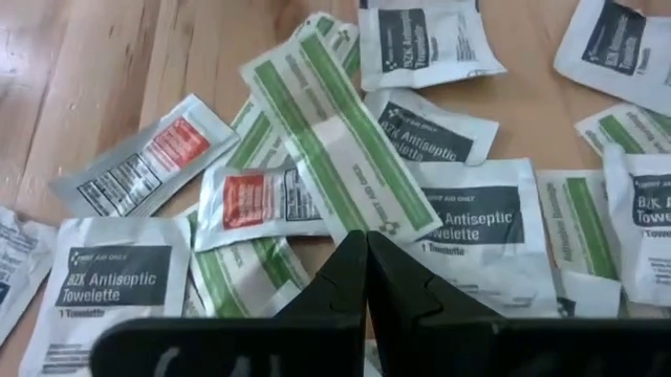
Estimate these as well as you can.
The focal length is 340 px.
depth from camera for the surface at <217, 184>

12.7 cm

From the camera, how far is the surface at <642, 183>?

12.1 cm

Looking at this photo, is the surface at <560, 67> farther from the camera than the surface at <331, 278>?

yes

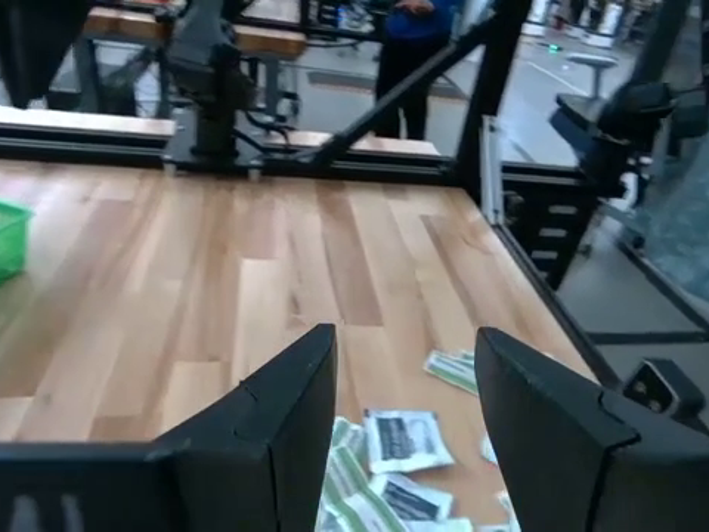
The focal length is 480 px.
depth from camera for the surface at <576, 232>

77.5 cm

From the camera, how far is the surface at <55, 232>?

49.5 cm

Looking at this photo, is the surface at <250, 452> farther from the camera than the surface at <192, 49>?

no

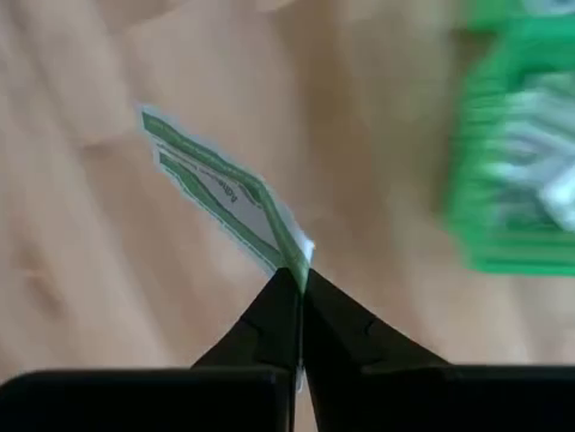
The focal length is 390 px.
depth from camera for the surface at <470, 150>

21.0 cm

From the camera, how far is the surface at <288, 205>?

23.2 cm

